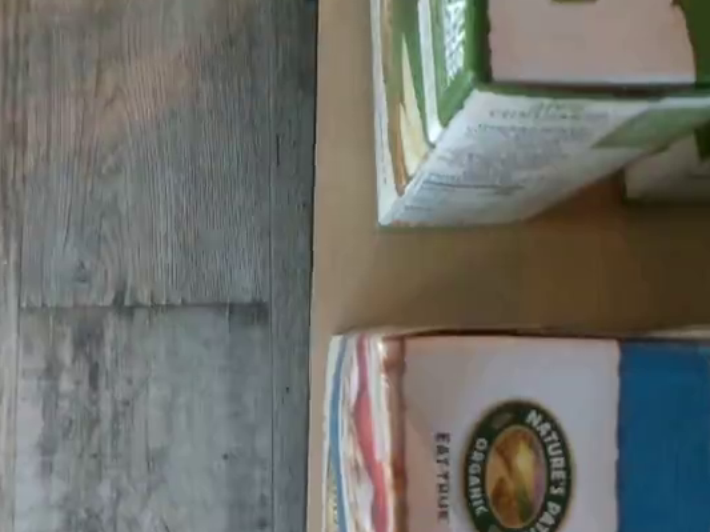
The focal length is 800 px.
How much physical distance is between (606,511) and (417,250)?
0.209 meters

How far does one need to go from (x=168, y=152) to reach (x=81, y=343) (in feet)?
0.367

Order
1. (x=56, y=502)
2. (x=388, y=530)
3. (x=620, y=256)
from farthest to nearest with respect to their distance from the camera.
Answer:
(x=56, y=502) > (x=620, y=256) > (x=388, y=530)

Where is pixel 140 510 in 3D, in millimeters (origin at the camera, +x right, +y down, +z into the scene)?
(-111, 126, 420)

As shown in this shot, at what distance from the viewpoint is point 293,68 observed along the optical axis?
1.469 ft

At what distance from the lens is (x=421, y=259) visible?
1.166ft

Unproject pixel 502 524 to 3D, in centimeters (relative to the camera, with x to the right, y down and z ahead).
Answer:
(2.8, 4.9, 15.3)

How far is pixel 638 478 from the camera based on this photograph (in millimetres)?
155

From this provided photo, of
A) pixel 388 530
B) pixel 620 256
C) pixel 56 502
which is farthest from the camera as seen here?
pixel 56 502

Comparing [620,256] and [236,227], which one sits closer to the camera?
[620,256]

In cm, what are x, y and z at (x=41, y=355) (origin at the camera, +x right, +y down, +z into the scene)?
(-16.5, 4.7, 42.7)

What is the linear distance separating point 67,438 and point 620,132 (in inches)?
13.33

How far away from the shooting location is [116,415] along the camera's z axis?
1.394 feet

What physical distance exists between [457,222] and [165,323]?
17.8 cm

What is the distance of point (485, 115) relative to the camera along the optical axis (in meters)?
0.176

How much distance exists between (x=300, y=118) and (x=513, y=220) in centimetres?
15.2

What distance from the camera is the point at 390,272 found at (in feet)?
1.164

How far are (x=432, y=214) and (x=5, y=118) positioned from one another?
262 millimetres

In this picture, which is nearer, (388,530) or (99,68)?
(388,530)

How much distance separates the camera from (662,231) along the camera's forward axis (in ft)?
1.186

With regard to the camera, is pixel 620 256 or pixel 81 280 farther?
pixel 81 280

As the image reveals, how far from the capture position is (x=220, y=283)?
0.433 meters

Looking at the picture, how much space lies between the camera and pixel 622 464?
0.155 meters
